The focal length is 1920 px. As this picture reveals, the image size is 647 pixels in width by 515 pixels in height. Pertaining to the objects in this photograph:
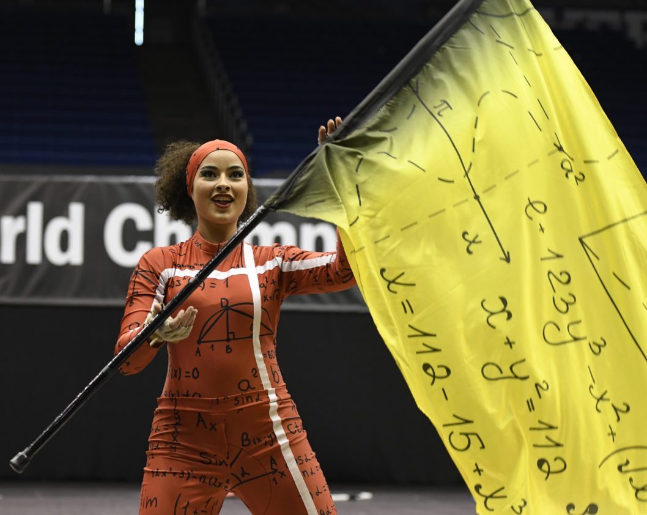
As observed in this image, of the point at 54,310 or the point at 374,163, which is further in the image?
the point at 54,310

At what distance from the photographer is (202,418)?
557cm

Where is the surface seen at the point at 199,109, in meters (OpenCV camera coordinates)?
(-1.78, -2.13, 27.59)

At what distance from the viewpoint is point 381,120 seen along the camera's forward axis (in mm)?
5387

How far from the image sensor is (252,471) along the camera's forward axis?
5543 mm

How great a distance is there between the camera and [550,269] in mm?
5199

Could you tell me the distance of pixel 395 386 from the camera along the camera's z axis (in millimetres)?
15352

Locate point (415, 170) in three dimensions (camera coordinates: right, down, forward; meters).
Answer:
(0.26, -0.24, 5.34)

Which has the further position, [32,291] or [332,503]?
[32,291]

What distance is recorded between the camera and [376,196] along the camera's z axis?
537cm

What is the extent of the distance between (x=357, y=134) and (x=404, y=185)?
0.21m

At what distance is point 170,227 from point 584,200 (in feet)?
31.1

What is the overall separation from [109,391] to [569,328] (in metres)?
10.4

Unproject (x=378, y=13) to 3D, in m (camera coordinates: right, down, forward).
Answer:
(0.92, -4.06, 31.94)

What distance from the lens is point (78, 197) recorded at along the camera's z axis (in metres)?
14.7

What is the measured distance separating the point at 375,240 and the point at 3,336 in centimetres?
1019

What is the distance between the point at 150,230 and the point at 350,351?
1.94m

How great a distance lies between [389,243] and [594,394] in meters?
0.72

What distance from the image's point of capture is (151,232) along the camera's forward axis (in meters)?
14.6

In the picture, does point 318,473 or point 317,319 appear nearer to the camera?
point 318,473

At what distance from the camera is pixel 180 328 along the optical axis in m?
5.18
